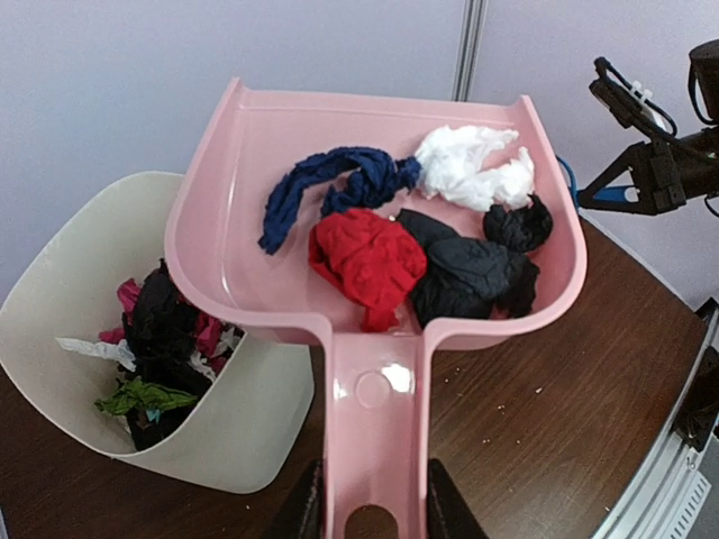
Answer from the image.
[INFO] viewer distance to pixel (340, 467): 80 mm
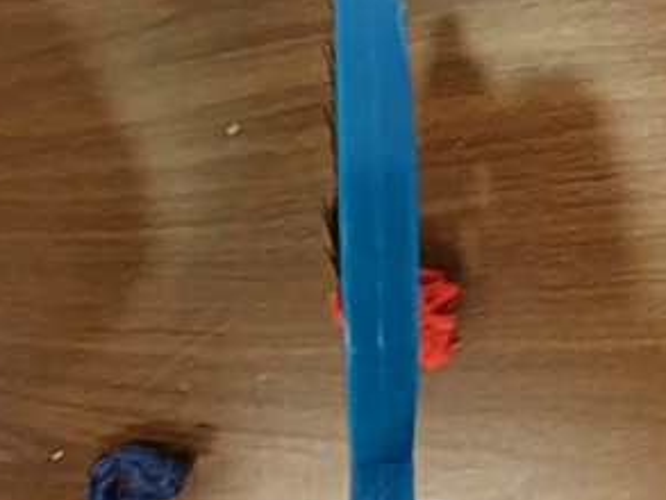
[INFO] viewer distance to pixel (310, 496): 283 mm
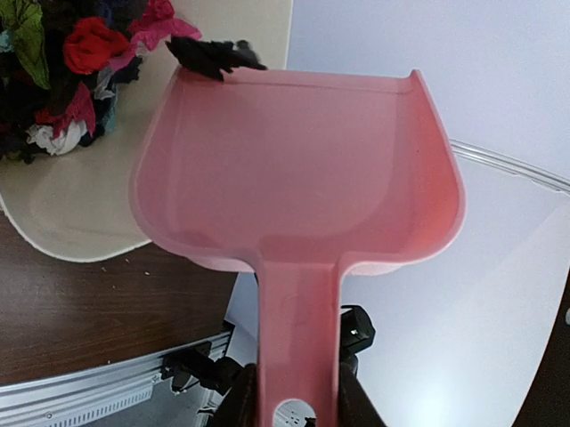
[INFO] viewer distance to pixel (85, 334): 376 mm
